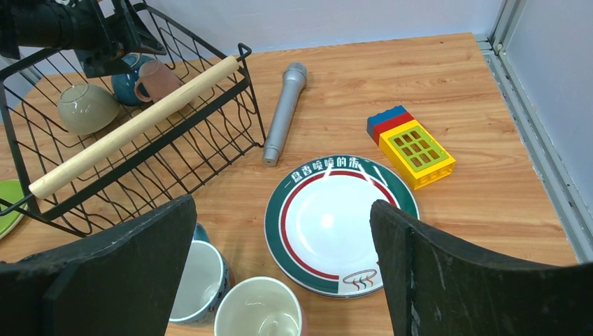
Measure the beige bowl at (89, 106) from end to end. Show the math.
Real span ~ 10.5 cm
Endpoints: (63, 124), (107, 91)
Span in pixels = sqrt((107 - 63)**2 + (124 - 91)**2) = 55 px
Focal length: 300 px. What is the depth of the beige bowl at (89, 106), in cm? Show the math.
Depth = focal length * real span / span in pixels = 300 * 10.5 / 55 = 57.3 cm
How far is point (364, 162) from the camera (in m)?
0.440
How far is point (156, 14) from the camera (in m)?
0.607
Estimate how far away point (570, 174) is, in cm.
45.7
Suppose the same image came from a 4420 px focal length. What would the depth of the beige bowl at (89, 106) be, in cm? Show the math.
Depth = focal length * real span / span in pixels = 4420 * 10.5 / 55 = 843.8 cm
